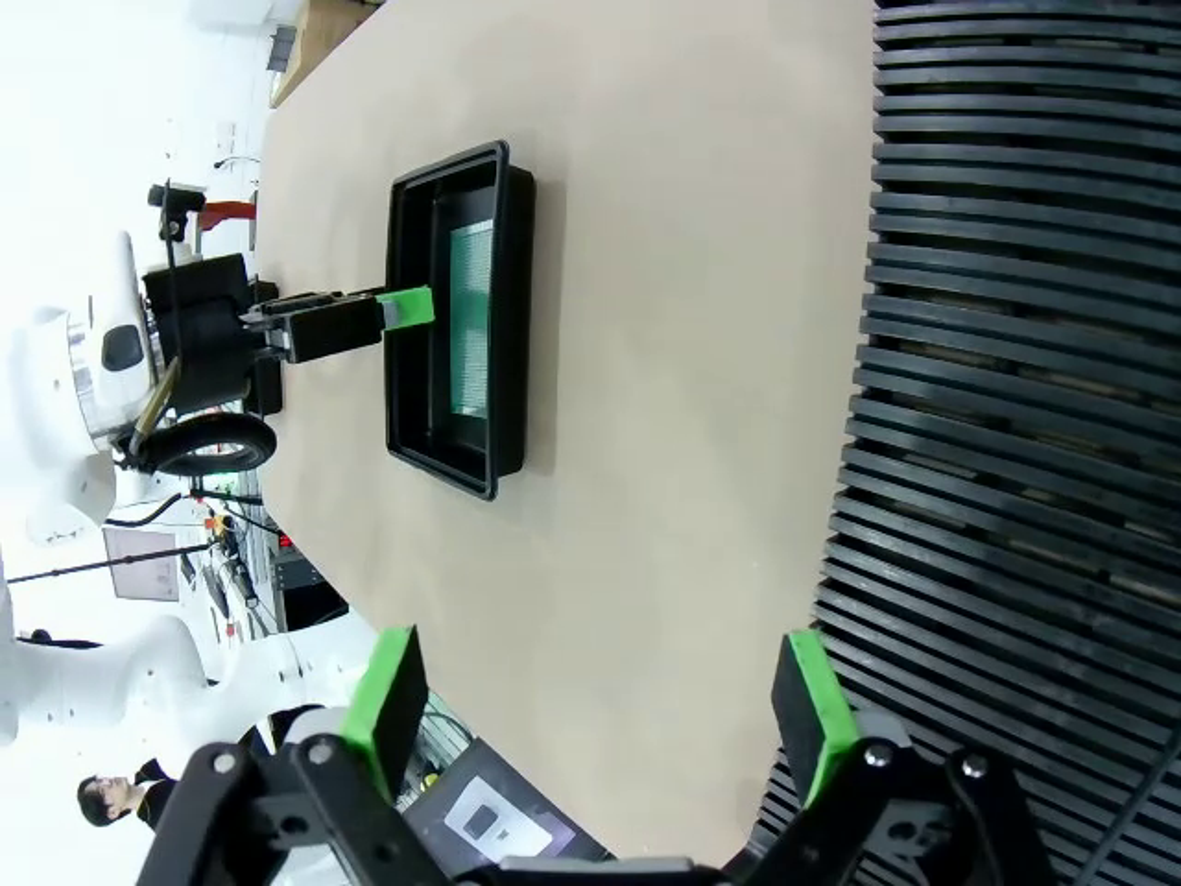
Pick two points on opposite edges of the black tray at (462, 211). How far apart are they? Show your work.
True size ≈ 18.9 cm
Edge pixels: (451, 483), (463, 154)
Size in pixels = √((463 − 451)² + (483 − 154)²) = 329 px
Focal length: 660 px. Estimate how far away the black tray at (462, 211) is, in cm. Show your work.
Distance from the camera = focal length × true size / size in pixels = 660 × 18.9 / 329 = 37.9 cm
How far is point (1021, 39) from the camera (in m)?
0.14
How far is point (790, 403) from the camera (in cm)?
24.0
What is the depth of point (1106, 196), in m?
0.13
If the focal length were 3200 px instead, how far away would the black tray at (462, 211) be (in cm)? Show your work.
Distance from the camera = focal length × true size / size in pixels = 3200 × 18.9 / 329 = 183.8 cm
